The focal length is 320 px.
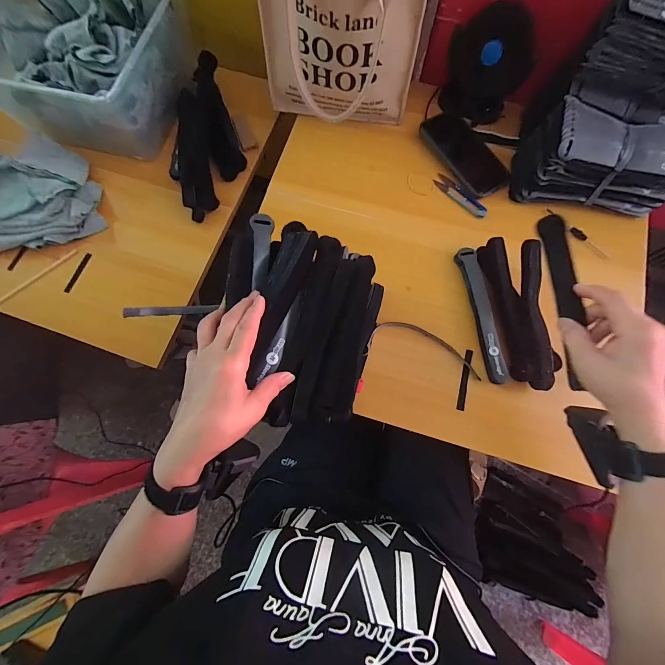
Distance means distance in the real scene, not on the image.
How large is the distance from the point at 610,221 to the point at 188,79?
2.558 feet

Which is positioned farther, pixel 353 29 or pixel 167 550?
pixel 353 29

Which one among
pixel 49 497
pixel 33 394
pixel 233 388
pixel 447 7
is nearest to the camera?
pixel 233 388

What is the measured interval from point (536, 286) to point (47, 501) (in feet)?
2.978

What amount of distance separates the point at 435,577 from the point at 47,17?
99.7 cm

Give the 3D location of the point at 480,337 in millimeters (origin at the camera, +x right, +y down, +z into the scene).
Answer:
(208, 7, 446)

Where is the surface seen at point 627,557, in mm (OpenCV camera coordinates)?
(272, 207, 293)

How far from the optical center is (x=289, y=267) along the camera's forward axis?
0.345 meters

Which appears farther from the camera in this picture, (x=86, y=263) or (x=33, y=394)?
(x=33, y=394)

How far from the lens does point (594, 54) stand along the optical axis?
408 mm

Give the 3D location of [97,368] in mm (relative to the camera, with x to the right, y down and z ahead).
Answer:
(-666, 102, 903)

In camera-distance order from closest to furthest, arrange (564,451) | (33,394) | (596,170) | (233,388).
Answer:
(233,388) < (564,451) < (596,170) < (33,394)

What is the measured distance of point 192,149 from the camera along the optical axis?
0.526m

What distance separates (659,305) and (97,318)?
1.692 meters

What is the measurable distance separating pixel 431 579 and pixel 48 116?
811mm

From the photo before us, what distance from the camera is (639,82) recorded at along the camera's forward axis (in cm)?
41.7

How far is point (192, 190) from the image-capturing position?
53.5cm

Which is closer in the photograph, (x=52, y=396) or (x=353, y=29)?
(x=353, y=29)

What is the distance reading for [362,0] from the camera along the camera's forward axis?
374 millimetres

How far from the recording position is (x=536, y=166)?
462mm

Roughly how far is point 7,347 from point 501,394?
2.980 ft

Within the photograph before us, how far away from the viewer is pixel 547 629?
820mm

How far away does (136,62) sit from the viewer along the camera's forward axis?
485 millimetres
